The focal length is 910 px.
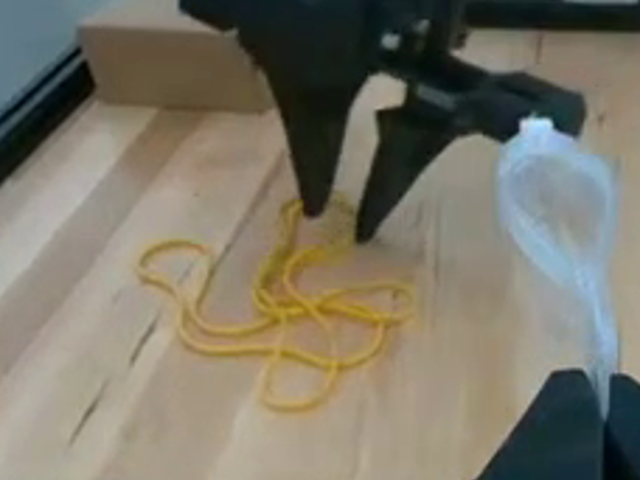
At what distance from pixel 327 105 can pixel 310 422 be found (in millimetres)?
128

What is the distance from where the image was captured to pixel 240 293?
41.6 centimetres

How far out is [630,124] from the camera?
48.4 centimetres

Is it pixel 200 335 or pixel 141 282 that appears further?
pixel 141 282

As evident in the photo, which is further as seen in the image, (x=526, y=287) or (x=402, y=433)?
(x=526, y=287)

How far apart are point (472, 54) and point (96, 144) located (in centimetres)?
23.0

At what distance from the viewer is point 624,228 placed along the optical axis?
1.351 feet

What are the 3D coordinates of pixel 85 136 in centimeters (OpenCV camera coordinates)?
(-12.8, -5.8, 55.2)

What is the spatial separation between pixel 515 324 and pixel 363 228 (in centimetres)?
9.0

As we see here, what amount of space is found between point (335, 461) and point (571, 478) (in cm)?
26.4

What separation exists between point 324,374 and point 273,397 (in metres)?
0.021

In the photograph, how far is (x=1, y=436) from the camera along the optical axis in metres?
0.369

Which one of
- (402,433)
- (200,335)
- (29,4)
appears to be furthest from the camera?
(29,4)

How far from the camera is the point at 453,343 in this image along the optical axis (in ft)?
1.210

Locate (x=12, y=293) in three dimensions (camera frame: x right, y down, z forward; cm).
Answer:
(-13.3, 2.4, 44.1)

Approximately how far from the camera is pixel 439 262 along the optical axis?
413mm

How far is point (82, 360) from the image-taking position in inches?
15.64

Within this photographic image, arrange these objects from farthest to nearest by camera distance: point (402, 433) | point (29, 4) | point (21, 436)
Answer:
point (29, 4)
point (21, 436)
point (402, 433)

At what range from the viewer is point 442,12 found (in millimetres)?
366

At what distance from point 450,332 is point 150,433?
0.400 feet

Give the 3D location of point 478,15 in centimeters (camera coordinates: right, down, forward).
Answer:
(10.6, -15.0, 60.2)

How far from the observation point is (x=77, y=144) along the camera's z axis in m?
0.544

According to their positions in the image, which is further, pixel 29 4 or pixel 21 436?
pixel 29 4
